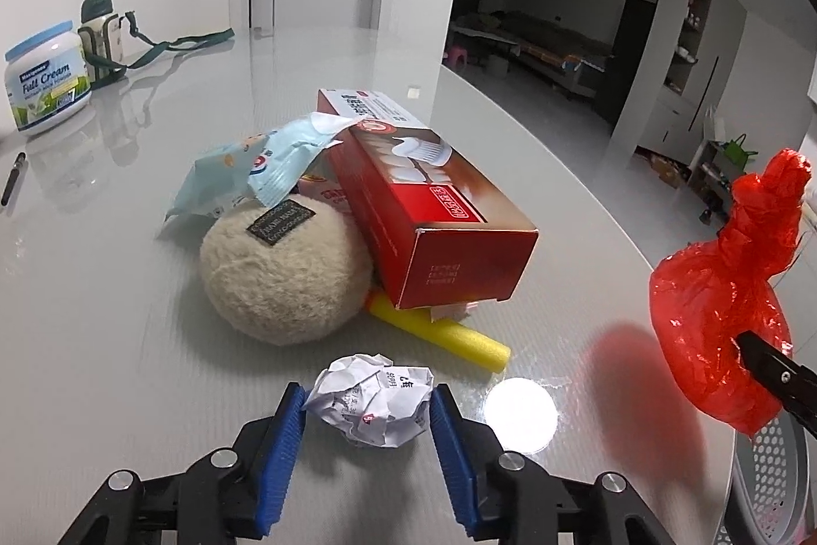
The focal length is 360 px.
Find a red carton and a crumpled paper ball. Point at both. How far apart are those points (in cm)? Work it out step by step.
Red carton: pixel (425, 192), depth: about 12.5 cm
Crumpled paper ball: pixel (375, 399), depth: about 11.2 cm
Difference across the image: about 7.4 cm
Depth difference = 12.5 - 11.2 = 1.3 cm
Straight-line distance = sqrt(difference across the image^2 + depth difference^2) = sqrt(7.4^2 + 1.3^2) = 7.5 cm
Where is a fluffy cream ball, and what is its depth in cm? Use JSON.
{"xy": [281, 279], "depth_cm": 12.8}
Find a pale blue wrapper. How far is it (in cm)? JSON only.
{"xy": [257, 166], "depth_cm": 13.3}
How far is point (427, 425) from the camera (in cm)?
11.7
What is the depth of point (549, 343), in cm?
16.4
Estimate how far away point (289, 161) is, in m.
0.136
